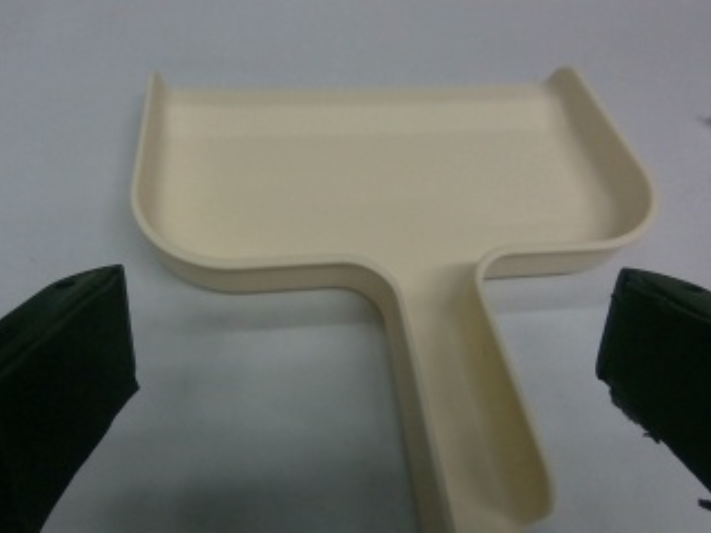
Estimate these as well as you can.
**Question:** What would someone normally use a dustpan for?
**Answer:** Collecting swept-up dust and debris

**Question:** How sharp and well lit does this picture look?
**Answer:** It is a little soft and grainy, with dim, fairly even lighting.

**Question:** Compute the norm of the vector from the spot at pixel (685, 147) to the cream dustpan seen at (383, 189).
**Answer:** 5.3 inches

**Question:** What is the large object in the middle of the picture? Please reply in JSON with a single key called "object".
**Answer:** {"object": "cream dustpan"}

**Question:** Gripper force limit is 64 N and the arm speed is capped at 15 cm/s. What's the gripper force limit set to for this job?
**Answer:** 64 N

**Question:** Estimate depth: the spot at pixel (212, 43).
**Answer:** 8.6 inches

